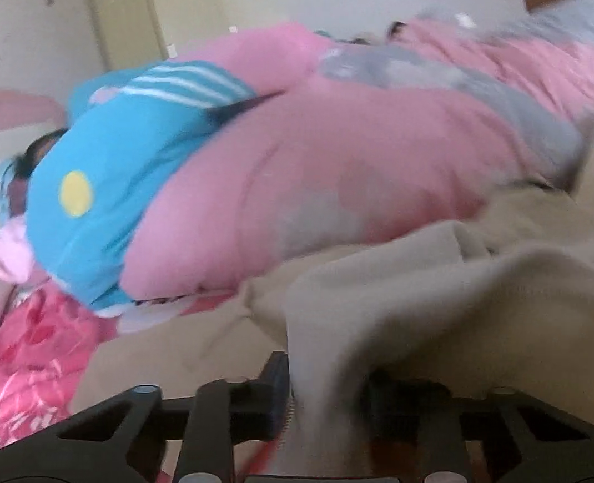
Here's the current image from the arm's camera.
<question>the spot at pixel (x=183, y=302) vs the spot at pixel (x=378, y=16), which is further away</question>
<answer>The spot at pixel (x=378, y=16)</answer>
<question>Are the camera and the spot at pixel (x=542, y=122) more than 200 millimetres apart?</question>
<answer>Yes</answer>
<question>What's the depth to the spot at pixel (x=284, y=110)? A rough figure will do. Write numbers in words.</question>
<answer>Four hundred eighty-three millimetres</answer>
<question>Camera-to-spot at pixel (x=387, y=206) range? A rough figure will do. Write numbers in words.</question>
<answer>Four hundred eleven millimetres</answer>
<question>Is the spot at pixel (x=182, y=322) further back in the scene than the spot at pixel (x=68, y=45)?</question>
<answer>No</answer>
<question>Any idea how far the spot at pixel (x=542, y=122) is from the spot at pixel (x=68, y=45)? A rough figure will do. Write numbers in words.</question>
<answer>Two thousand fourteen millimetres</answer>
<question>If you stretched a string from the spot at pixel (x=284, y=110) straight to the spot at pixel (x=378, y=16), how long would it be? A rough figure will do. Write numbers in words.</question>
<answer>Two thousand two hundred fifty-nine millimetres</answer>
